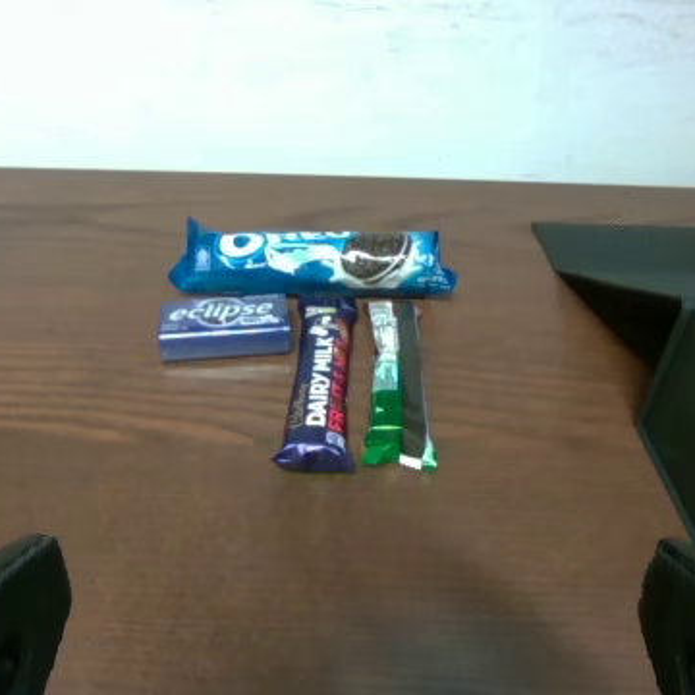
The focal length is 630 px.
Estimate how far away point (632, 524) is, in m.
0.30
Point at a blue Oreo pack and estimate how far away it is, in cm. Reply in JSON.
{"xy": [352, 263], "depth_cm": 40.9}
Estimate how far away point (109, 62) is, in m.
0.58
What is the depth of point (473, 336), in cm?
41.2
